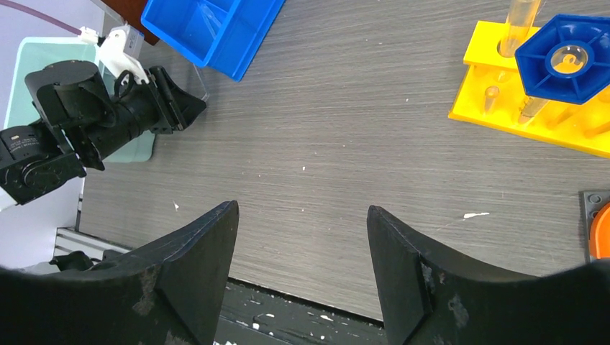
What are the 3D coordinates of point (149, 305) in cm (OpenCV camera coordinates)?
(-3.4, 2.8, 6.6)

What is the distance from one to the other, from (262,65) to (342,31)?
14.2cm

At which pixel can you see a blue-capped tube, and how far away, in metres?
(568, 61), 0.187 metres

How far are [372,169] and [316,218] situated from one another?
0.354ft

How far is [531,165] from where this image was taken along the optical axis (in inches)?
13.42

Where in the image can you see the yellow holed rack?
[496,108]

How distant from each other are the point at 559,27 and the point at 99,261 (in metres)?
0.839

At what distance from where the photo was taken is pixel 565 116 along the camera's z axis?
28.7 centimetres

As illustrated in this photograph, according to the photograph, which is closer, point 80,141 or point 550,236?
point 550,236

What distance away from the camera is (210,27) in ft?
1.869

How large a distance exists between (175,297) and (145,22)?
0.591 metres

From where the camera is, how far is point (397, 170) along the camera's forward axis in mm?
406

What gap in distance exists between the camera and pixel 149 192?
62.4 cm

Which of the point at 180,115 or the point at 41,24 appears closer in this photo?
the point at 180,115

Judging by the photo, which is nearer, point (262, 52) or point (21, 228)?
point (262, 52)

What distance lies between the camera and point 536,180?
0.338m

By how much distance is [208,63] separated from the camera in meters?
0.461

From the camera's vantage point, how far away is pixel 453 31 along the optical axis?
1.269 feet

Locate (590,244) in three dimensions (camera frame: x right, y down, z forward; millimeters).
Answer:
(282, 71, 306)
